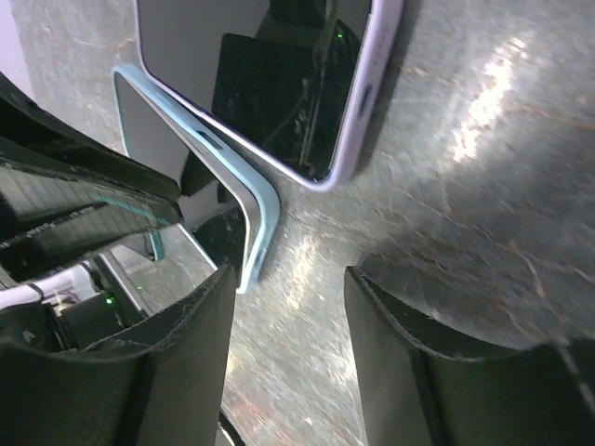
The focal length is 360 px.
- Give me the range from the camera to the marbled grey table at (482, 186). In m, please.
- about 0.103 m
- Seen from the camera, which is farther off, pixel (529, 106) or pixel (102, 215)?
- pixel (102, 215)
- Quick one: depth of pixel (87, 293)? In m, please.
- about 0.498 m
